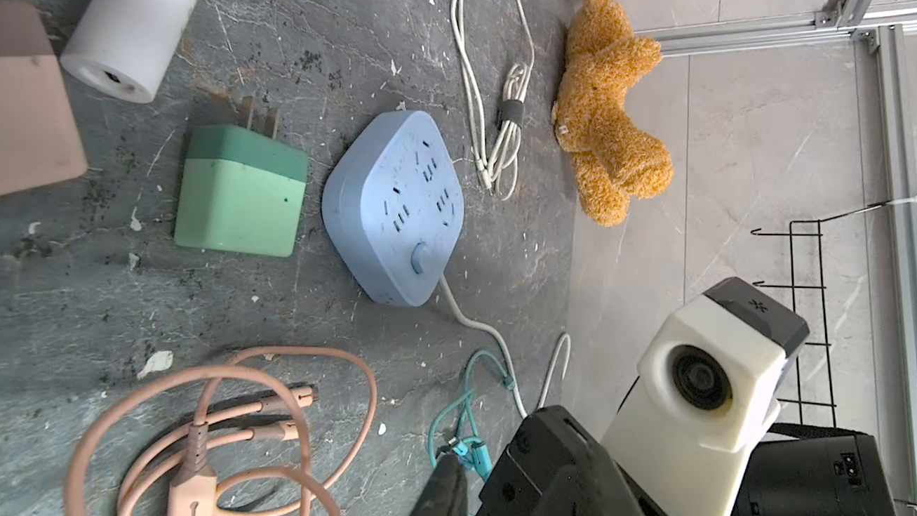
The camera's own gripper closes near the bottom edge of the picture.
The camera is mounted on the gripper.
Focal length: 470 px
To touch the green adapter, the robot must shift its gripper 11 cm to the left, 1 cm up and 11 cm forward.
